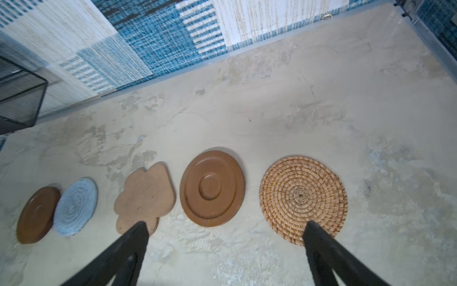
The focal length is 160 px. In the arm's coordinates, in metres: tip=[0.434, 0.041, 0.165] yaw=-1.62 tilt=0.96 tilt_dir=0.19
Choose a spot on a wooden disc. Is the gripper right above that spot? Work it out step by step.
Wooden disc: pixel (211, 189)
Where the gripper would land: (258, 227)
Offset right in the picture ≈ -0.068 m
Offset up in the picture ≈ 0.052 m
Picture right, in the arm's axes = (cos(yaw), sin(yaw)) = (cos(-1.62), sin(-1.62)) = (-0.049, -0.999)
Picture up, in the arm's axes = (-sin(yaw), cos(yaw)) = (0.999, -0.049)
Move = offset right * picture right + offset up * picture up = -0.068 * (-0.049, -0.999) + 0.052 * (0.999, -0.049) = (0.055, 0.065) m
Goal = tip + move = (0.434, 0.041) + (0.055, 0.065) = (0.489, 0.106) m
Length of the move = sqrt(0.055^2 + 0.065^2) = 0.085 m
Lined up (within 0.02 m)? 0.085 >= 0.02, so no
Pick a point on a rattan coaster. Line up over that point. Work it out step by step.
Rattan coaster: pixel (302, 194)
Where the gripper would land: (258, 227)
Offset right in the picture ≈ 0.063 m
Offset up in the picture ≈ 0.038 m
Picture right, in the arm's axes = (cos(yaw), sin(yaw)) = (cos(-1.62), sin(-1.62)) = (-0.049, -0.999)
Picture up, in the arm's axes = (-sin(yaw), cos(yaw)) = (0.999, -0.049)
Move = offset right * picture right + offset up * picture up = 0.063 * (-0.049, -0.999) + 0.038 * (0.999, -0.049) = (0.035, -0.065) m
Goal = tip + move = (0.434, 0.041) + (0.035, -0.065) = (0.469, -0.024) m
Length of the move = sqrt(0.035^2 + (-0.065)^2) = 0.074 m
Lined up to begin with (within 0.02 m)? 0.074 >= 0.02, so no
